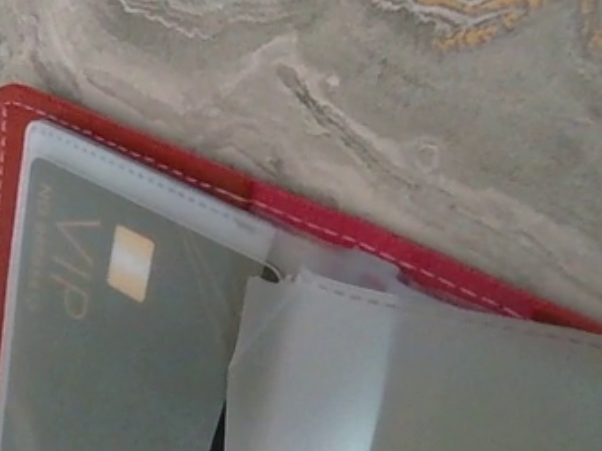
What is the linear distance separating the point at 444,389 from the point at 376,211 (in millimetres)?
26

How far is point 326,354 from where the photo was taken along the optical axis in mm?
107

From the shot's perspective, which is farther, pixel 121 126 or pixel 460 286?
pixel 121 126

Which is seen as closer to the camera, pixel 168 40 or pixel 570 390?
pixel 570 390

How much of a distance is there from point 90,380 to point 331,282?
0.06 meters

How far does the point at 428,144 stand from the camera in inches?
3.76

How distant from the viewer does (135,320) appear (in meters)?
0.12

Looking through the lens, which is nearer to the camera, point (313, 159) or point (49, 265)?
point (313, 159)

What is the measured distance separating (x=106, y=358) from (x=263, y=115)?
0.183 feet

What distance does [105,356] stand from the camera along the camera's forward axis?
0.13 meters

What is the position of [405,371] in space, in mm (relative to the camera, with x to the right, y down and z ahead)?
(14, 20, 98)

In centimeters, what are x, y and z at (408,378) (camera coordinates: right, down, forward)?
(1.5, 2.1, 9.8)

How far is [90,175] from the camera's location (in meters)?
0.12

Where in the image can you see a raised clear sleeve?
[500,415]

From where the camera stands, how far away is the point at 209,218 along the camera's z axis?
0.362 feet

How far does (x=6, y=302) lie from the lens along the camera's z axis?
0.471 ft

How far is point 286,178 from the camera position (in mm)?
107

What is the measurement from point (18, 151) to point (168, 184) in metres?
0.04
